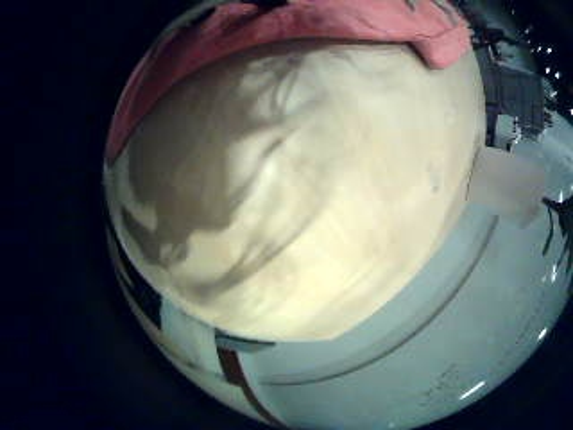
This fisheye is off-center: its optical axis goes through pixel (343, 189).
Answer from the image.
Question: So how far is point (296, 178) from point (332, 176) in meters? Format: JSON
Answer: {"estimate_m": 0.022}

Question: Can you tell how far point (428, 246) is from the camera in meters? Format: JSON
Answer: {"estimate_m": 0.244}

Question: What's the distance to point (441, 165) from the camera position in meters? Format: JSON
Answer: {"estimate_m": 0.153}

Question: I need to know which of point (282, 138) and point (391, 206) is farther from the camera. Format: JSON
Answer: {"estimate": "point (391, 206)"}

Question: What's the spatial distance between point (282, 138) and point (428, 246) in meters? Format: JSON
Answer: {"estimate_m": 0.316}

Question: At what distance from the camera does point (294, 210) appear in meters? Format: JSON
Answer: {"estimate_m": 0.080}

